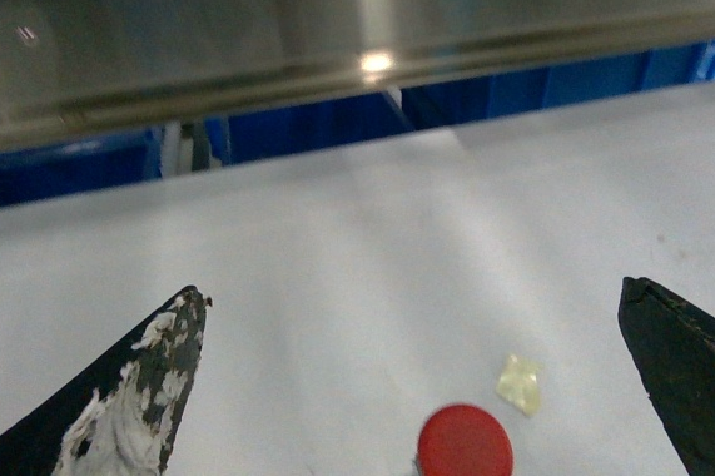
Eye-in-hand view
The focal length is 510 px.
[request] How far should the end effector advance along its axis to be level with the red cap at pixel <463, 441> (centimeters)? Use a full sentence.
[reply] In the gripper's forward direction, the gap from the tips to the red cap at pixel <463, 441> measures 4.7 cm.
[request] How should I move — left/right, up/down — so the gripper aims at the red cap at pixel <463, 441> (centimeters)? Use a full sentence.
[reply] You point straight at the red cap at pixel <463, 441> after moving 2.8 cm to the right and 12.1 cm down.
